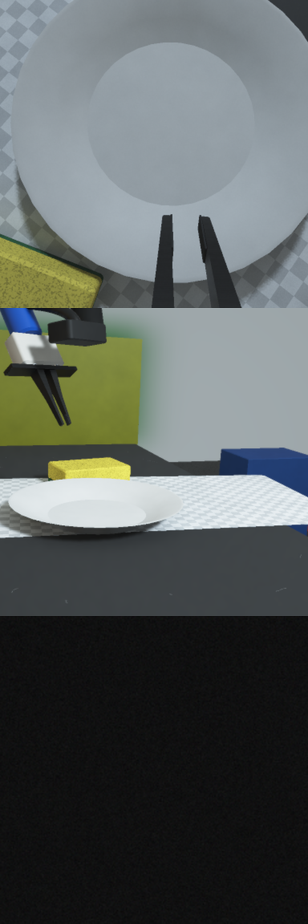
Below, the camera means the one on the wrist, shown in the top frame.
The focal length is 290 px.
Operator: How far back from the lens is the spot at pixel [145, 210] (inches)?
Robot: 7.6in
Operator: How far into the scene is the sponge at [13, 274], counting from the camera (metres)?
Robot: 0.163m
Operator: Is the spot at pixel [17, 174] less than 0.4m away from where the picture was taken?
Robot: yes
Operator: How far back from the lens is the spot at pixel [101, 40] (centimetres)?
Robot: 20.5cm
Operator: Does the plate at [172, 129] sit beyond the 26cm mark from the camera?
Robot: no
